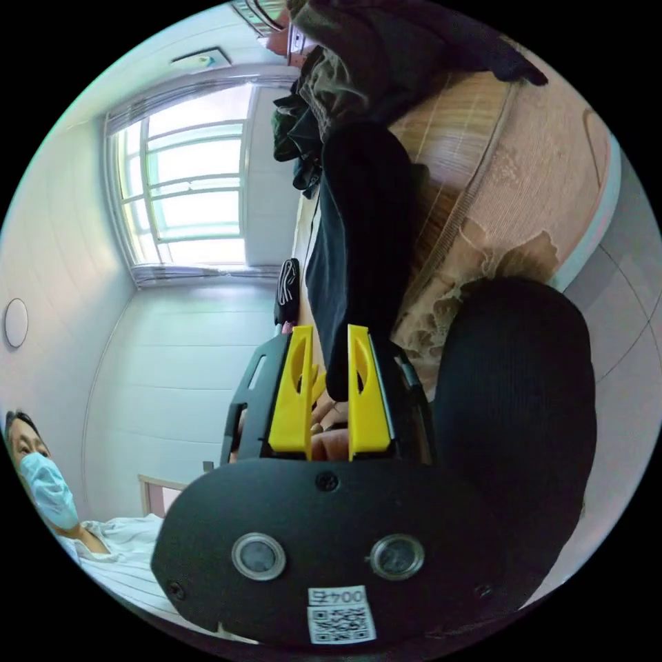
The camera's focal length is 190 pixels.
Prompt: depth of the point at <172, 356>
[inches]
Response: 91.7 in, roughly.

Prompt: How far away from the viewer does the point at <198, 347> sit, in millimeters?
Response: Approximately 2538 mm.

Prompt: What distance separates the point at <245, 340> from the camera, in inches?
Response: Somewhere near 110.9 in.

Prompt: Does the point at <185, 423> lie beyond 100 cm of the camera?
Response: yes

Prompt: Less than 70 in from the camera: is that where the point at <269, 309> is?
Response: no

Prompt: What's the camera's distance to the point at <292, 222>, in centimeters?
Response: Looks like 269.3 cm.

